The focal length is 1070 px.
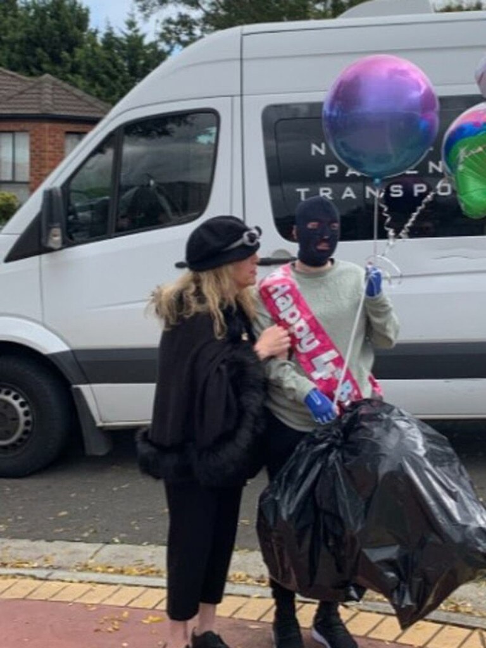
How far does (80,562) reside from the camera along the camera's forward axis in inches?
207

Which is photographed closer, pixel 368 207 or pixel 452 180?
pixel 452 180

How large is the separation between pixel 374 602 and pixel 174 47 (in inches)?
1120

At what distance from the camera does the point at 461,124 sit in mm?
4410

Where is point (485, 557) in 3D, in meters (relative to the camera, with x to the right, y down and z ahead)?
(0.75, 0.72, 3.29)

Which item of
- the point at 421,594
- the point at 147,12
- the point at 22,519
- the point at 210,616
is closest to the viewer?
the point at 421,594

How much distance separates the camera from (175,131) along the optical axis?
262 inches

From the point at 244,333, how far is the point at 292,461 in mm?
477

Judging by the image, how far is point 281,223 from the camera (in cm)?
652

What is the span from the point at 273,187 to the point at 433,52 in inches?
49.1

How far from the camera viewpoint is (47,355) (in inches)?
266

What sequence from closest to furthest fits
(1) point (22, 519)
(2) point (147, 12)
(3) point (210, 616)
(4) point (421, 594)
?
(4) point (421, 594), (3) point (210, 616), (1) point (22, 519), (2) point (147, 12)

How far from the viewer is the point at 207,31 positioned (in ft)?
96.7

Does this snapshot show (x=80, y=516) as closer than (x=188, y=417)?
No

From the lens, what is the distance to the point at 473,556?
10.7ft

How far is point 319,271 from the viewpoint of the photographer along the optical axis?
12.7 ft

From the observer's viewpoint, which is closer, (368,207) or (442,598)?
(442,598)

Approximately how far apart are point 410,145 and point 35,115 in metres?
23.4

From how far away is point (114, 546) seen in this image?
547cm

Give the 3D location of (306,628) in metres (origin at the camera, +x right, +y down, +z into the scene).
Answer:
(0.26, 1.23, 4.32)

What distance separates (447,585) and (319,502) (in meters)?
0.48

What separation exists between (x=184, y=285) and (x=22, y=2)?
34.3 m

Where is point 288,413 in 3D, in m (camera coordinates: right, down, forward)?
(0.16, 0.32, 3.88)
